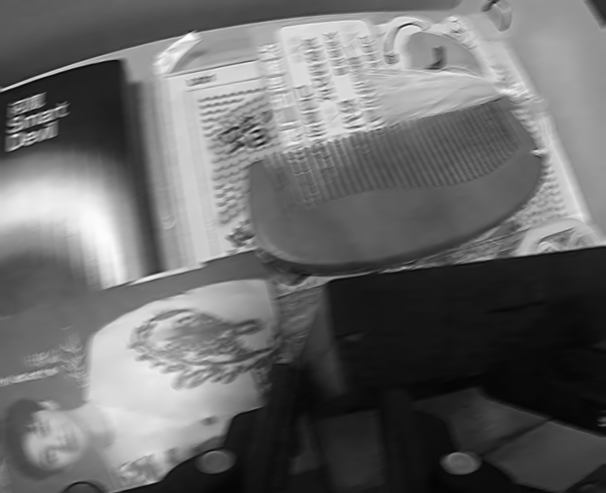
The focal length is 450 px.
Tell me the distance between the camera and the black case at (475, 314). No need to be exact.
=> Around 8 centimetres
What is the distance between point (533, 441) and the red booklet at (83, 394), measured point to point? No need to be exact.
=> Around 15 centimetres
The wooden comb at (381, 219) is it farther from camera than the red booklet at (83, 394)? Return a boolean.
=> True
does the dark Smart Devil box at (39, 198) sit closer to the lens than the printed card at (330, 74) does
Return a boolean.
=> True
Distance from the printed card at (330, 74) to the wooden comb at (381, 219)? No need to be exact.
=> Around 6 centimetres
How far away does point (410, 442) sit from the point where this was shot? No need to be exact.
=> Around 8 centimetres
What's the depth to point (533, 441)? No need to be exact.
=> Around 13 centimetres
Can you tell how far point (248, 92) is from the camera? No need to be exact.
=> Around 17 centimetres
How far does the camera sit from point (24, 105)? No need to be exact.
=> Around 15 centimetres
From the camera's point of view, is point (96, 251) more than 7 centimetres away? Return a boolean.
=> True
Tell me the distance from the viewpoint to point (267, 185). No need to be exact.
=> Around 15 centimetres
